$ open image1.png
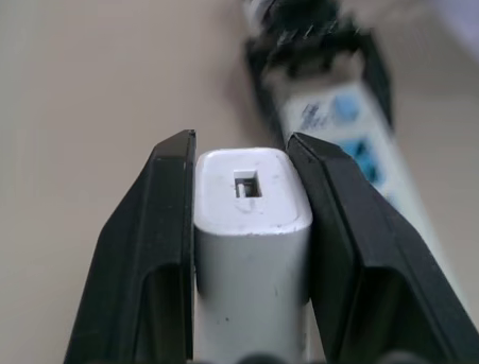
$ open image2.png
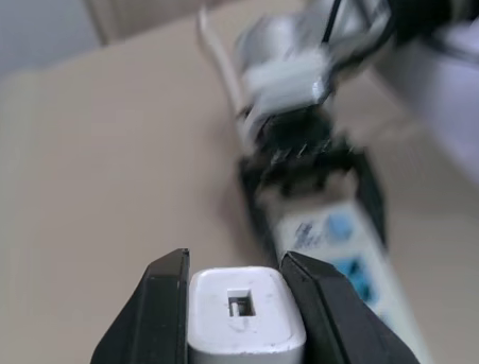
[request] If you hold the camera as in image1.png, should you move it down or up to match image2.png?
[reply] up
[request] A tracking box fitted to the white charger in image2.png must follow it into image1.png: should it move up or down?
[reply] up
